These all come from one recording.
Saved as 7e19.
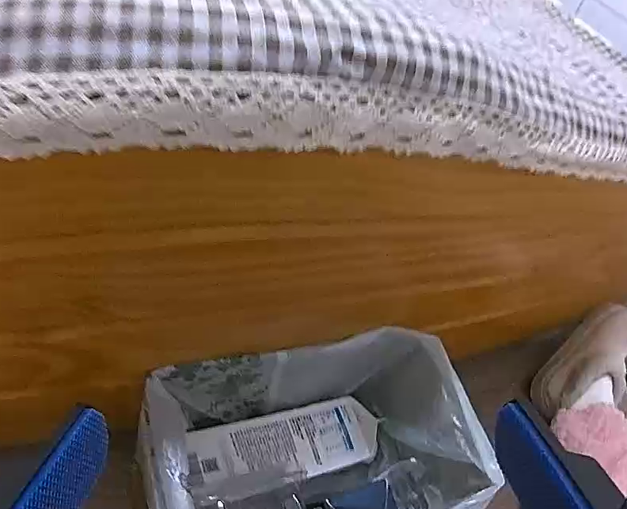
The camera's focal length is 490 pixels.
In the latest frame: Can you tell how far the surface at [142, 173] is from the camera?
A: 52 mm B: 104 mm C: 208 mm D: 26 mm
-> C
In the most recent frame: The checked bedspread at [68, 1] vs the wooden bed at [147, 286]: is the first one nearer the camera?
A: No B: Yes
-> B
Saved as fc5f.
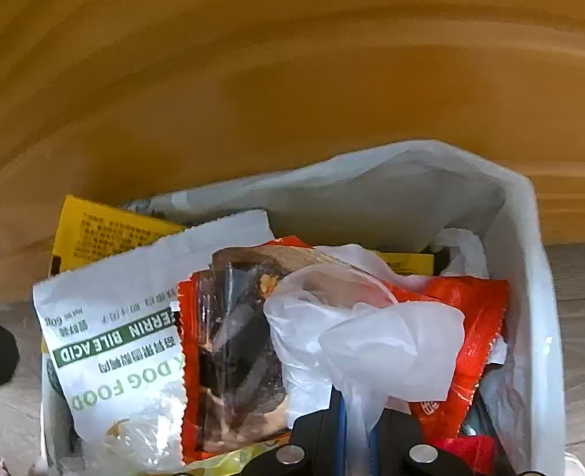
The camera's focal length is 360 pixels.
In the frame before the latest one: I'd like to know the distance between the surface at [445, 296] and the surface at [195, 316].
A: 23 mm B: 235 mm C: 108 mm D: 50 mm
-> B
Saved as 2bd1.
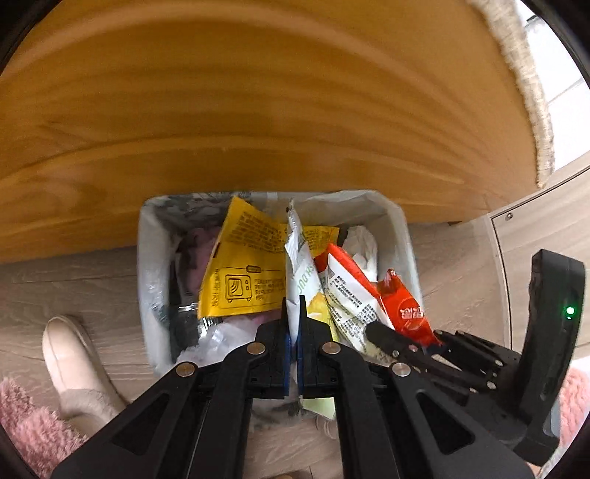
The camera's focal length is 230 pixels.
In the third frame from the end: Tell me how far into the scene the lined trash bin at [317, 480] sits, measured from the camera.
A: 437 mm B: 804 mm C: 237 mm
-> A
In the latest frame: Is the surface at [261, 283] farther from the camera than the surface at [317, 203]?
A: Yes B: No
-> B
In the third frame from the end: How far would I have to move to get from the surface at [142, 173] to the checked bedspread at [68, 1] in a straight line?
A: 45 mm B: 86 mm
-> B
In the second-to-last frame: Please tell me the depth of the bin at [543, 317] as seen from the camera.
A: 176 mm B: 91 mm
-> B
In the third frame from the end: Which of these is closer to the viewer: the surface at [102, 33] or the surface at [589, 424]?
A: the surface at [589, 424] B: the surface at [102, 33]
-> B
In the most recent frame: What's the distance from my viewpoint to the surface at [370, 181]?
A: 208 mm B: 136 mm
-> A
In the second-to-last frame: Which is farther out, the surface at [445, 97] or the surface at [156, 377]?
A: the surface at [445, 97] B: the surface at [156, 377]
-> B
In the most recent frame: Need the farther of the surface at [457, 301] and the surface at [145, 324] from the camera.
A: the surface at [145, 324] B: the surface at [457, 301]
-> B
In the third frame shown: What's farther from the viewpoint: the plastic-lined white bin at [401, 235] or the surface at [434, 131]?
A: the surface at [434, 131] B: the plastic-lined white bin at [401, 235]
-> B
